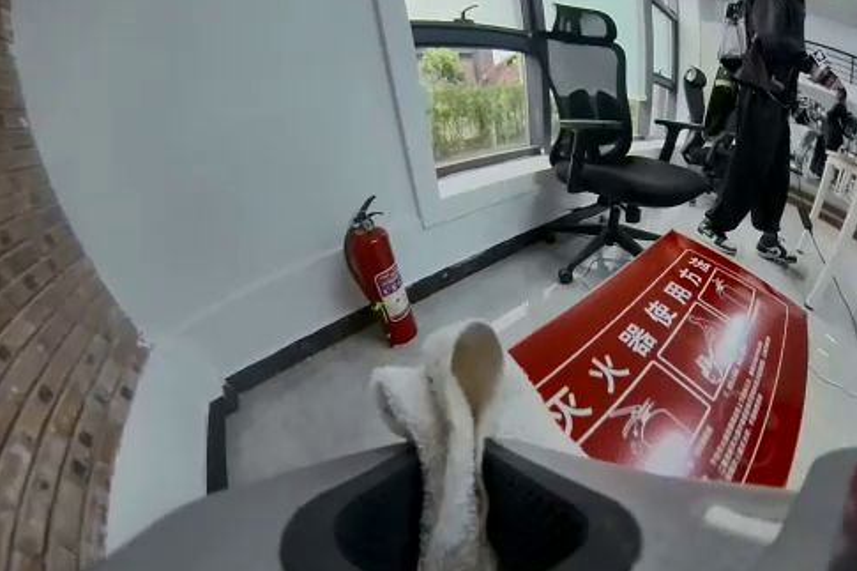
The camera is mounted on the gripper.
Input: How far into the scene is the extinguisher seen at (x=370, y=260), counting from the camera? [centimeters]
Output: 73.8 cm
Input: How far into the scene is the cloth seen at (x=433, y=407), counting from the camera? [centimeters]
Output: 9.4 cm
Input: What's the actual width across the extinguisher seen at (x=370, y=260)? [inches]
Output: 5.0 in
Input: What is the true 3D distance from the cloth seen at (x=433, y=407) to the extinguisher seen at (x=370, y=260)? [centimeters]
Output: 70.2 cm
